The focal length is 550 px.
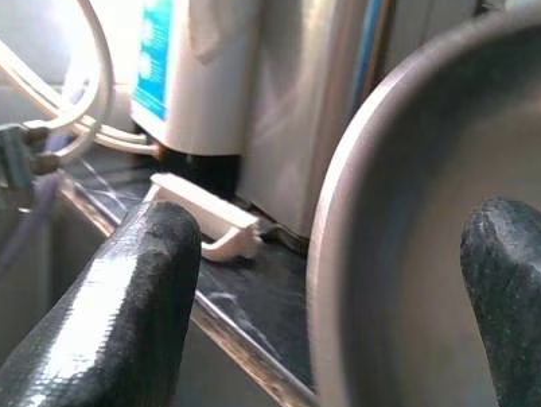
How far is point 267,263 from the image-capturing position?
1.014ft

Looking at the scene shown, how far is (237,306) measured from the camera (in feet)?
0.874

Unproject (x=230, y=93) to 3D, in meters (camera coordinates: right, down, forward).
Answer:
(-0.026, -0.073, 0.352)

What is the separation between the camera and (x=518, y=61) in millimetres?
154

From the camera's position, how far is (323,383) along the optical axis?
9.8 centimetres

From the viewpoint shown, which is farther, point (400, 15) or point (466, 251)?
point (400, 15)

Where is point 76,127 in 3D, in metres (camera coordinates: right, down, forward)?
(-0.101, -0.040, 0.280)

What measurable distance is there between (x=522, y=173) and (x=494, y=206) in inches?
2.89

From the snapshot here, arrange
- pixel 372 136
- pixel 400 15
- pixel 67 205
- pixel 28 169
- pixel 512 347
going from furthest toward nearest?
pixel 67 205 → pixel 400 15 → pixel 28 169 → pixel 372 136 → pixel 512 347

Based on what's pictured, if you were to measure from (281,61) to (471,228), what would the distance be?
0.246 meters

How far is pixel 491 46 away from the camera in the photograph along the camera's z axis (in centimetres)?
14.7

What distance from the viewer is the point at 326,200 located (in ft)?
0.393

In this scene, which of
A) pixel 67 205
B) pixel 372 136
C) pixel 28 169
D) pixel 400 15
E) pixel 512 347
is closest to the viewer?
pixel 512 347

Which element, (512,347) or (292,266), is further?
(292,266)

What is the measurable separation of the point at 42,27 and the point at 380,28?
252mm

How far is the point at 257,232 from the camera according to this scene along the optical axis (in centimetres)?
31.0

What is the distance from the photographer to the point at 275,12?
1.059 ft

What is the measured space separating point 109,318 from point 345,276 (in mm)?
55

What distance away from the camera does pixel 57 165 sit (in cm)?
25.8

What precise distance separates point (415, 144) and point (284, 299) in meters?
0.155

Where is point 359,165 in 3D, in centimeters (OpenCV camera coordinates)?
(2.1, -0.9, 12.3)

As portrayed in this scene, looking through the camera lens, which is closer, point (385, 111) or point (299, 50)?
point (385, 111)

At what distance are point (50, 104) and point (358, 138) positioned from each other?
0.279 m
